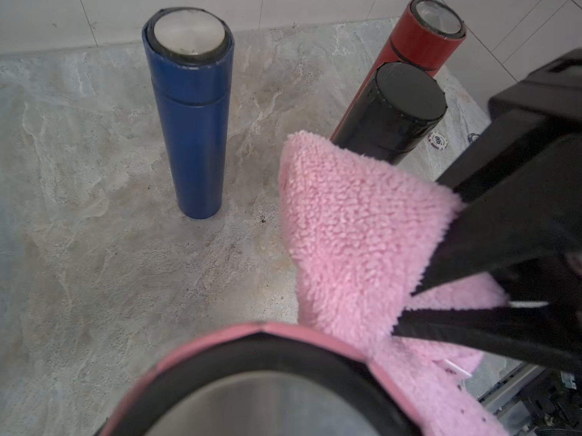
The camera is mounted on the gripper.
**Question:** How far into the scene is the cloth seen at <348, 231>, counting from the camera, in millimetres? No need to be exact.
**Answer:** 86 millimeters

**Question:** Report the depth value at the point at <15, 371>. Report lengths in millimetres. No need to be exact.
**Answer:** 229 millimeters

**Question:** So is the point at <380, 183> further from the camera than 220 millimeters, would you say? Write 1 for yes and 0 for no.
**Answer:** 0

